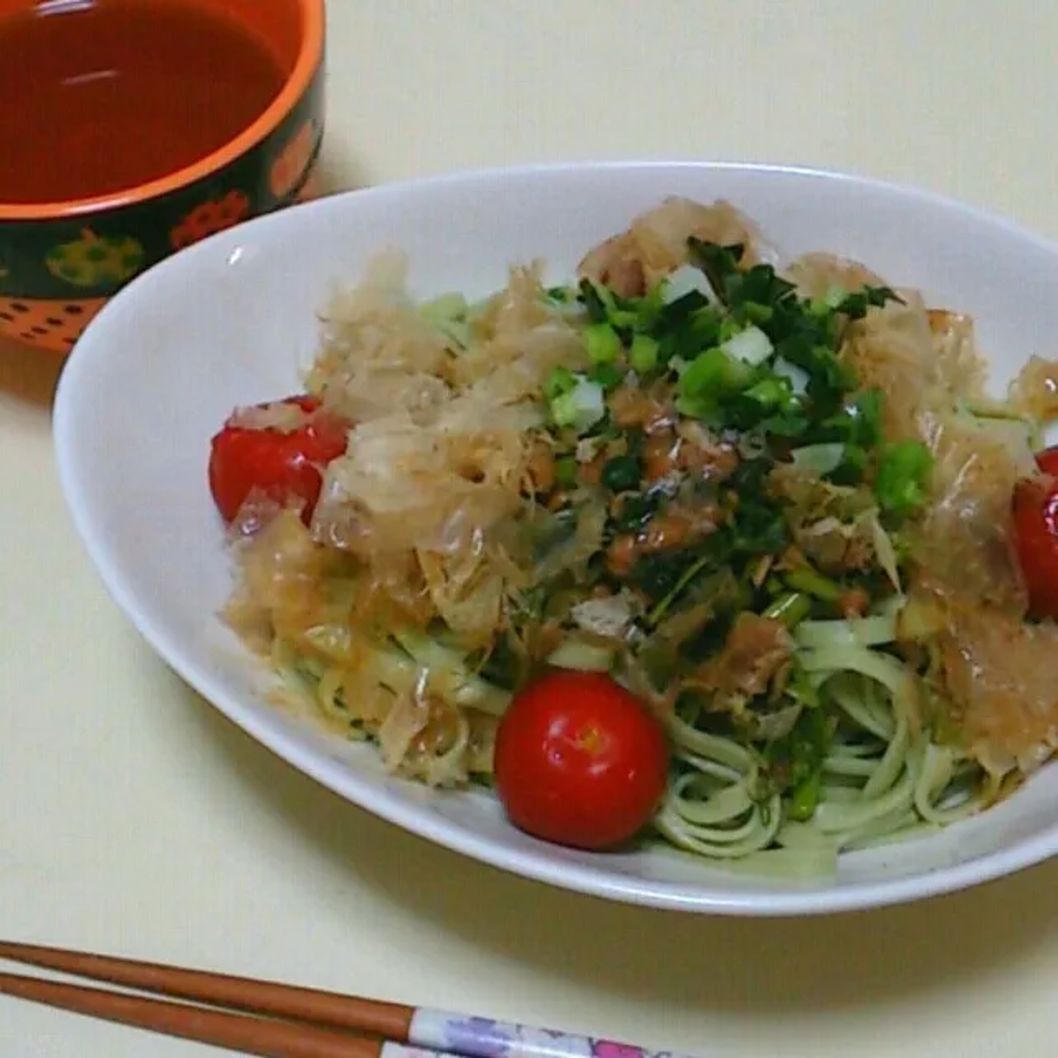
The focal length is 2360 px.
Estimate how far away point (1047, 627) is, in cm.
39.0
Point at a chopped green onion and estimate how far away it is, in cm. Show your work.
Pixel: (903, 476)
Opposite edges: (893, 513), (913, 442)
Size in pixels = sqrt((913 - 893)^2 + (513 - 442)^2) = 74 px
True size: about 1.2 cm
Depth = focal length * true size / size in pixels = 2360 * 1.2 / 74 = 38.3 cm
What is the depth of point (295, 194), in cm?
45.3
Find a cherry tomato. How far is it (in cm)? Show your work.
Pixel: (579, 761)
Opposite edges: (529, 685), (630, 837)
Size in pixels = sqrt((630 - 529)^2 + (837 - 685)^2) = 182 px
True size: about 2.9 cm
Depth = focal length * true size / size in pixels = 2360 * 2.9 / 182 = 37.6 cm
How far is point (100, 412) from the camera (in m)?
0.406
